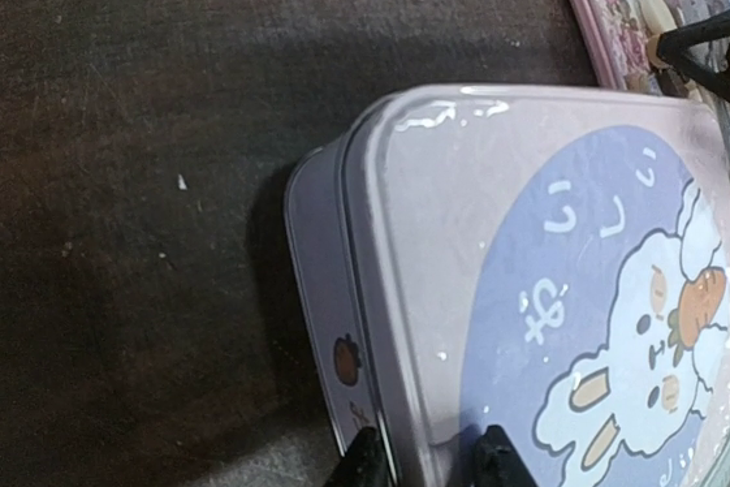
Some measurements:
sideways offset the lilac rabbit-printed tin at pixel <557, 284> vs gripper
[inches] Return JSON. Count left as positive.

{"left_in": -1.3}

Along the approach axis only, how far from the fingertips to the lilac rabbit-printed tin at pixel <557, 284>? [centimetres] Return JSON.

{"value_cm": 3.1}

